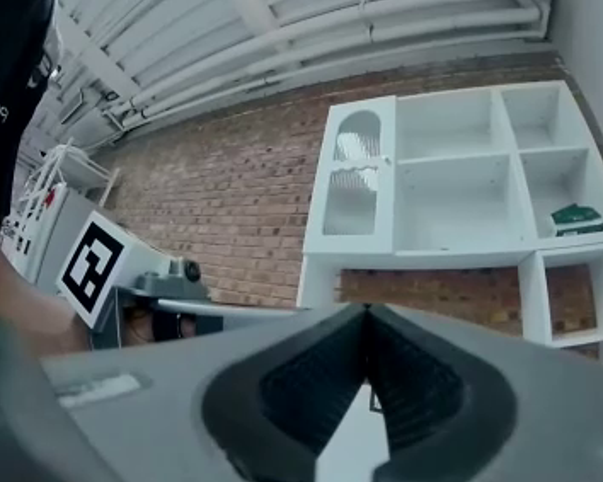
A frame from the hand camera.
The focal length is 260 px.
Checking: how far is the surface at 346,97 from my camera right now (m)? 1.538 meters
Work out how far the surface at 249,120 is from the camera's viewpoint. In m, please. 1.946 meters
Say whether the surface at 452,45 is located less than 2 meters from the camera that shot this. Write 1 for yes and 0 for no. 1
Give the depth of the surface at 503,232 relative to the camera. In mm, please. 805 millimeters
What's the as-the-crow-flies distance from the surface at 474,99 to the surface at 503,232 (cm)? 57.5 centimeters
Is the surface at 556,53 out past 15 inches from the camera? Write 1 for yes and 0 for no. 1
